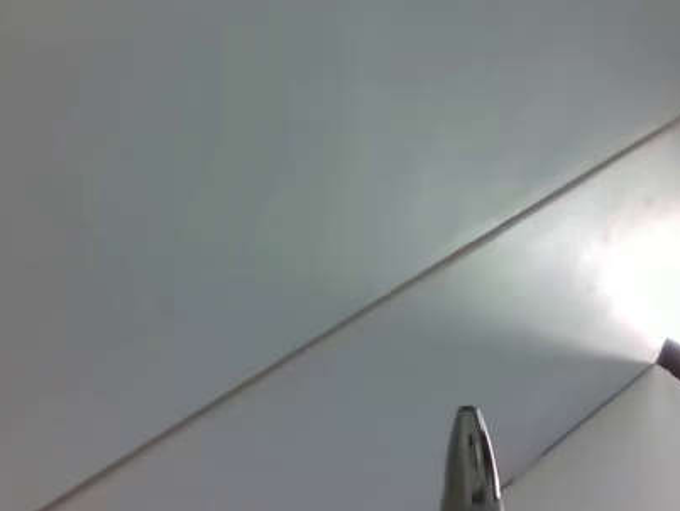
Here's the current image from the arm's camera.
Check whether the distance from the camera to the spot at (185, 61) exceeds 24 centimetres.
yes
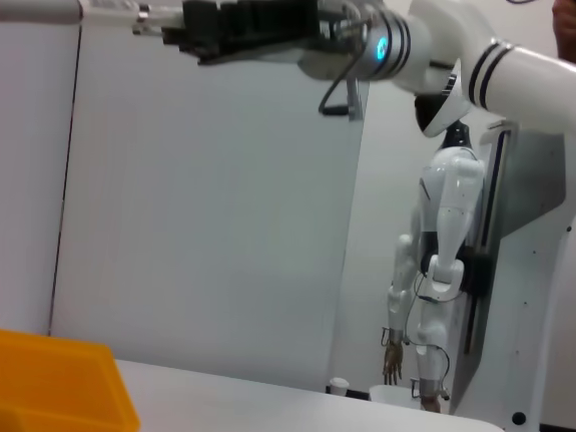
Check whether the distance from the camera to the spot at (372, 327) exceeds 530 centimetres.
no
